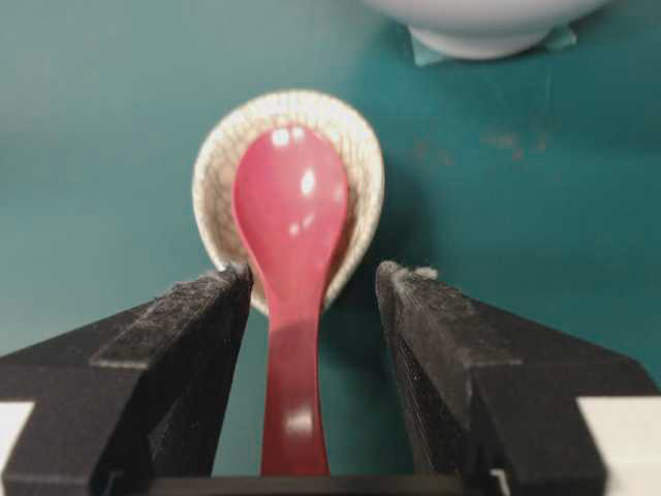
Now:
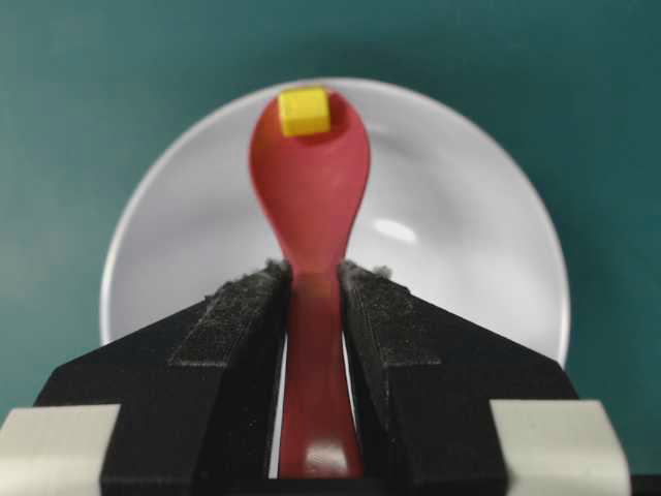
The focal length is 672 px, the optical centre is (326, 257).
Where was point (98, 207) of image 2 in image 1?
out of view
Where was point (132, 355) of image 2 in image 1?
on the gripper
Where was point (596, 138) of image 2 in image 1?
out of view
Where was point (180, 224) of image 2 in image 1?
out of view
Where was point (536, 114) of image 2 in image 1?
out of view
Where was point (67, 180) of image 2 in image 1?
out of view
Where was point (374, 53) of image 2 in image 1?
out of view
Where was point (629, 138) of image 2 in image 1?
out of view
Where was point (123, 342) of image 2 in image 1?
on the gripper
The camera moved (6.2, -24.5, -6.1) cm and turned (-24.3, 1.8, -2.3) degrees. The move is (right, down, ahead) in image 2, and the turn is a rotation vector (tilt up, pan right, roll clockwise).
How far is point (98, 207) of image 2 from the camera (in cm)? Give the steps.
Same point in image 1: out of view, so can't triangulate
Depth ~ 30.1 cm
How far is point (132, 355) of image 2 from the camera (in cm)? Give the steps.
Same point in image 1: it moves with the camera, so can't triangulate
Depth ~ 8.9 cm
